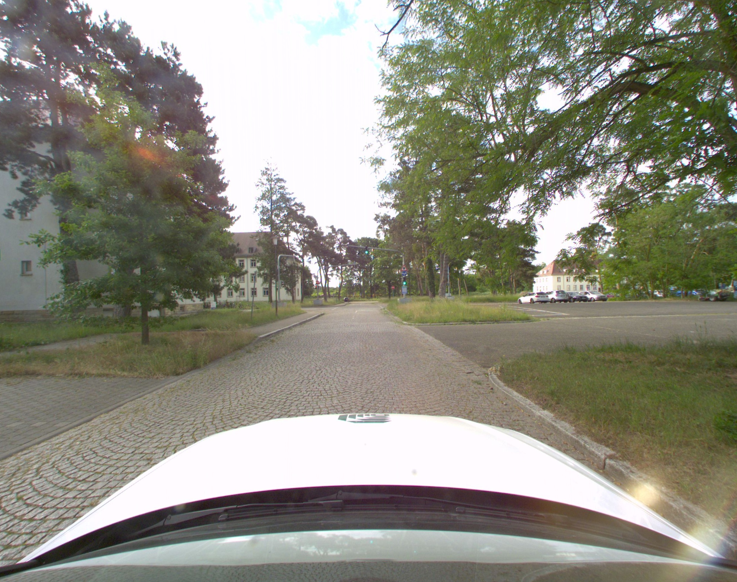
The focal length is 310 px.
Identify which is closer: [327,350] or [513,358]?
[513,358]

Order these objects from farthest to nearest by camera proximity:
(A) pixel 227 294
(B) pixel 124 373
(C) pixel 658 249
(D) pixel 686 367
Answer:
(A) pixel 227 294 → (C) pixel 658 249 → (B) pixel 124 373 → (D) pixel 686 367

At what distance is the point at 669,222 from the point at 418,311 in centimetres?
2912

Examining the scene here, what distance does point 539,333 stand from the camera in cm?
1127

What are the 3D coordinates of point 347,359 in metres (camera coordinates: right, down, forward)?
(-0.52, 1.62, 7.46)

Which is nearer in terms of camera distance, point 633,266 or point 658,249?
point 633,266

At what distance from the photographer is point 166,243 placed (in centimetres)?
929

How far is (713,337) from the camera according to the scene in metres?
6.57

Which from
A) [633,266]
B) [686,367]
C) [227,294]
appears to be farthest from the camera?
[227,294]

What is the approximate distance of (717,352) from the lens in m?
6.20

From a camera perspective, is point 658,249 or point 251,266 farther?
point 251,266

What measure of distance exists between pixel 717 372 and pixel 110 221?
1425cm

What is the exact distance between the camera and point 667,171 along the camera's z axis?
281 cm

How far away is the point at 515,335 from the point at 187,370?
9966 mm

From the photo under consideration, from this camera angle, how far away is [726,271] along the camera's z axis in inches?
96.5

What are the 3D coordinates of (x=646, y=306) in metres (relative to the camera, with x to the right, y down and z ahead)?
(20.04, 1.16, 23.31)

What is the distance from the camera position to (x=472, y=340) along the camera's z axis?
10109 millimetres

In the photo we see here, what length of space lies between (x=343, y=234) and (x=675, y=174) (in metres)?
77.2

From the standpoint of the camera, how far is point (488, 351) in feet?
27.2

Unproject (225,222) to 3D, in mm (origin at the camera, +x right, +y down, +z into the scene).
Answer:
(-4314, -2020, 9267)

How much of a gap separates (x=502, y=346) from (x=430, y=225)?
3.95 meters

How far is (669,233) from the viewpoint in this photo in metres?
30.7

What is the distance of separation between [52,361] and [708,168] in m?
11.6
